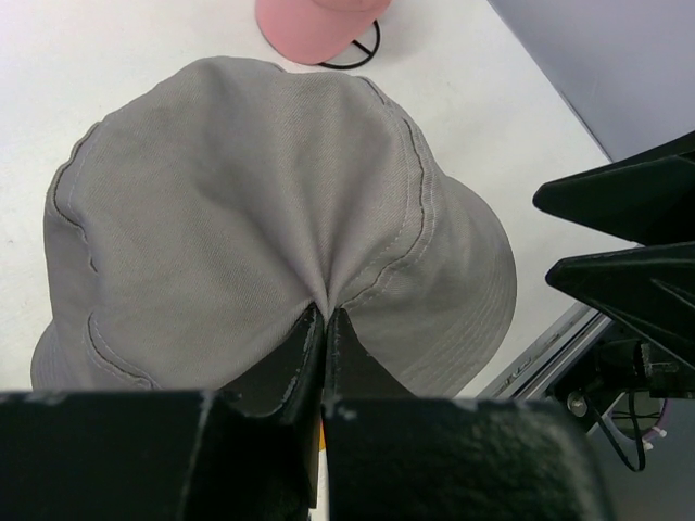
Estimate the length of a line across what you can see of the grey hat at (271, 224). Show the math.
Real size ≈ 19.2 cm
Edges: (45, 221), (502, 229)
Apparent size = √((502 − 45)² + (229 − 221)²) = 457 px
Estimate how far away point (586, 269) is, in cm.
17.4
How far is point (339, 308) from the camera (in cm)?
13.7
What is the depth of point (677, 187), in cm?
20.3
